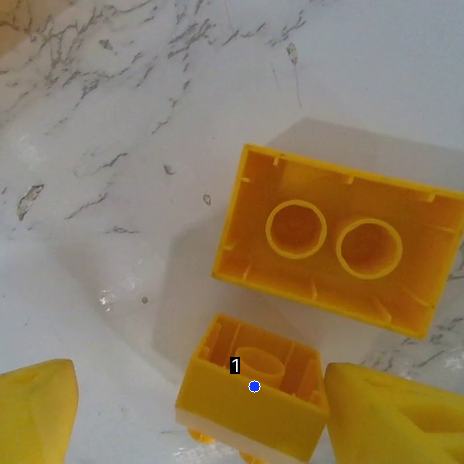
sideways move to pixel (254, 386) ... right by 12 millimeters
